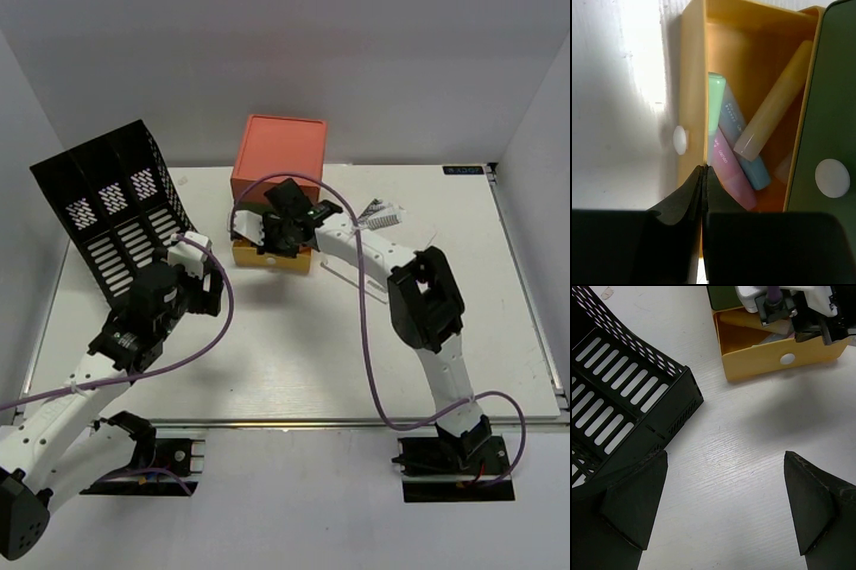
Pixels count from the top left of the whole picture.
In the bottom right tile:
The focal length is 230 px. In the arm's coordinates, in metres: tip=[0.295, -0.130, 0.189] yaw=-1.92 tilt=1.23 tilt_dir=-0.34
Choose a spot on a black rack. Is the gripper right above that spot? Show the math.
Black rack: pixel (607, 386)
Where the gripper would land: (735, 486)
Gap right in the image ~ -0.213 m
Gap up in the image ~ 0.162 m
Image right, in the arm's axes = (cos(yaw), sin(yaw)) = (cos(-1.92), sin(-1.92)) = (-0.342, -0.940)
Image up, in the arm's axes = (-sin(yaw), cos(yaw)) = (0.940, -0.342)
Move = gap right * image right + gap up * image up = -0.213 * (-0.342, -0.940) + 0.162 * (0.940, -0.342) = (0.225, 0.145) m
New position = tip + move = (0.295, -0.130) + (0.225, 0.145) = (0.520, 0.015) m
Distance to move = sqrt(0.225**2 + 0.145**2) = 0.268 m
Lined up (within 0.02 m)? 0.268 >= 0.02, so no
